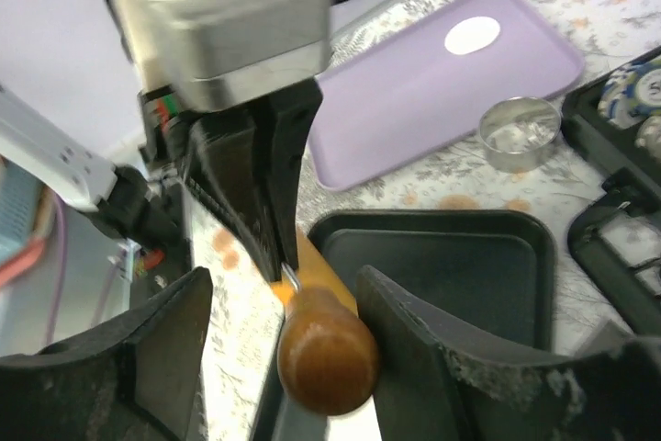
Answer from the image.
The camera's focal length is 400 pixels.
Suppose you trimmed away the left half of the picture. Would most of the black tray at (469,259) remain? Answer: yes
If you stood where the camera is, facing the same way, which way, left or right, would you turn your head to look straight at the black tray at (469,259)? Answer: right
